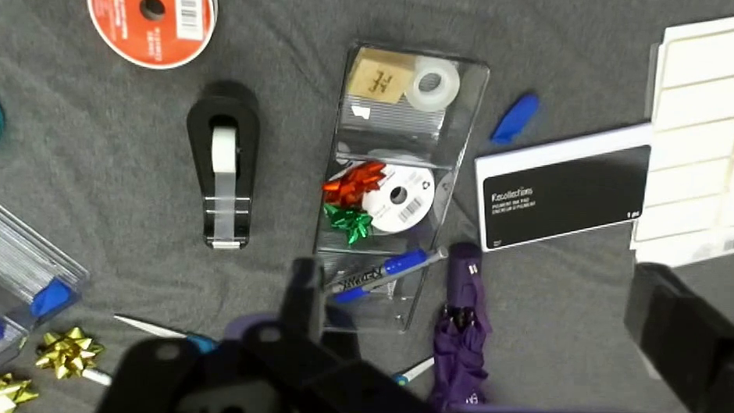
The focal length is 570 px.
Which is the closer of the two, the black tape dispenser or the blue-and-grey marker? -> That's the black tape dispenser.
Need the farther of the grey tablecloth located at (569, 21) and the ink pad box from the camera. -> The ink pad box is further away.
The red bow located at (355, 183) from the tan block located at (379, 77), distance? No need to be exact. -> approx 0.10 m
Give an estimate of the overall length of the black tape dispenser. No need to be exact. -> 0.16 m end to end.
